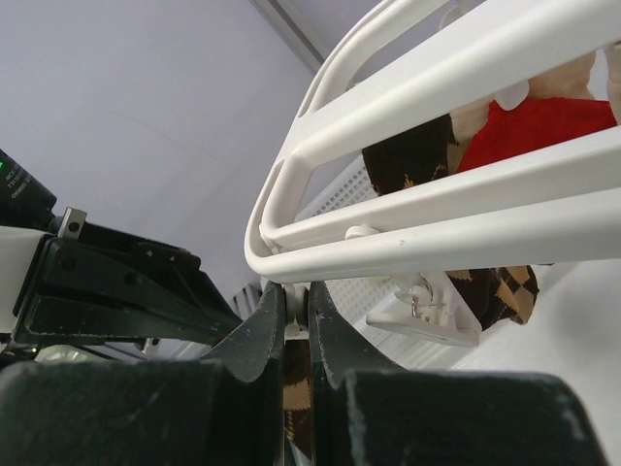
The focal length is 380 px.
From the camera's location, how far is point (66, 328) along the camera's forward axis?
0.199 meters

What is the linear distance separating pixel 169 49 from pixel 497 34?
571mm

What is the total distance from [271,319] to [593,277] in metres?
0.434

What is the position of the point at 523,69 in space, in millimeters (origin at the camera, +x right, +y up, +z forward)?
(50, 39, 89)

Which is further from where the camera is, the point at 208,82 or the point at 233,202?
the point at 233,202

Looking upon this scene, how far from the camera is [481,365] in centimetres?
42.9

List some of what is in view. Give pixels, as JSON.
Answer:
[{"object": "small white clip", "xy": [299, 325]}]

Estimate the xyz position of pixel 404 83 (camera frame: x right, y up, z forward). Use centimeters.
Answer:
(2.7, 4.5, 11.0)

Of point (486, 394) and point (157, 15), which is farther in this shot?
point (157, 15)

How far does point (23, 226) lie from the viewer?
9.61 inches

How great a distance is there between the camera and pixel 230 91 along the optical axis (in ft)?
1.983

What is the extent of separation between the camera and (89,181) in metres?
0.622

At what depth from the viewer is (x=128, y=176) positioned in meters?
0.634

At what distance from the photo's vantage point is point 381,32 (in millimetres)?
169

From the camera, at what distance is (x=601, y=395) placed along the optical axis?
0.348m

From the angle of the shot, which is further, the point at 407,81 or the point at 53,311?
the point at 53,311

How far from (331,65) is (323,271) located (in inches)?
4.44

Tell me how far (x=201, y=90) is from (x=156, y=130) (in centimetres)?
9.7
